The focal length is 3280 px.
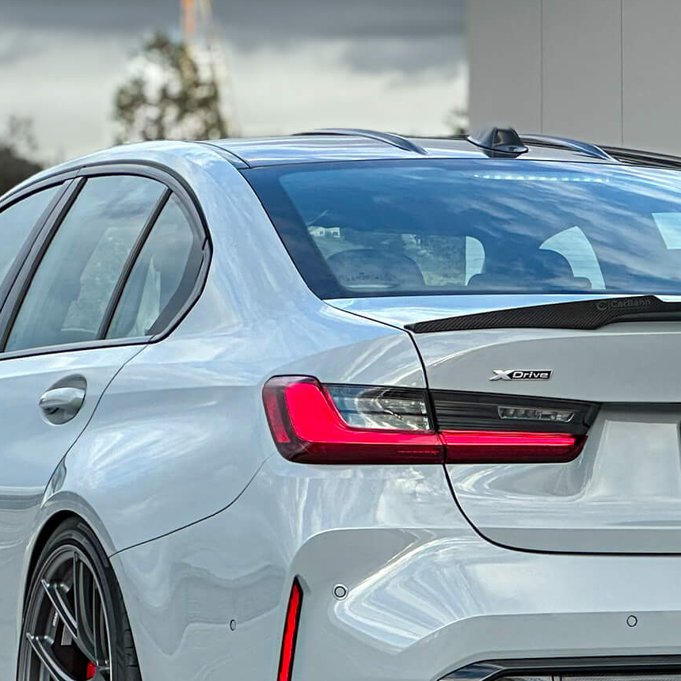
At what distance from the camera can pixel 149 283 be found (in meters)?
7.10

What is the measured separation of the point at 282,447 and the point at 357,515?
210mm

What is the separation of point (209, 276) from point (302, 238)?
218mm

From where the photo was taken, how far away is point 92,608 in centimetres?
679

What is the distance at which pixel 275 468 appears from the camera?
6206 mm

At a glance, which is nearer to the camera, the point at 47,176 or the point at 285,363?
the point at 285,363

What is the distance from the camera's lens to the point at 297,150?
725cm

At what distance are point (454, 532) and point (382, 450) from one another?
20 cm

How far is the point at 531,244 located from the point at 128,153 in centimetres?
112

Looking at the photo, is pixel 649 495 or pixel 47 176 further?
pixel 47 176

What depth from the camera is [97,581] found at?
6693 mm

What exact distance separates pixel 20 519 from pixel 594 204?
142 centimetres

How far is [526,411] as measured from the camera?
6185mm

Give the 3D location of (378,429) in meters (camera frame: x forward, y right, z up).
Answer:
(6.17, 0.07, -0.17)

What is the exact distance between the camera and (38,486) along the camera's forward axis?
701 centimetres

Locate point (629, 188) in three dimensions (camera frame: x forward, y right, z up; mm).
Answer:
(7285, 640, 338)

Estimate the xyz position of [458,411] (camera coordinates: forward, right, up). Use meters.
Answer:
(6.17, 0.22, -0.13)

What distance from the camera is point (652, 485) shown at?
625 centimetres

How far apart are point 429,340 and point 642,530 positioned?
1.77 ft

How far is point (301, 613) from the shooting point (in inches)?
242
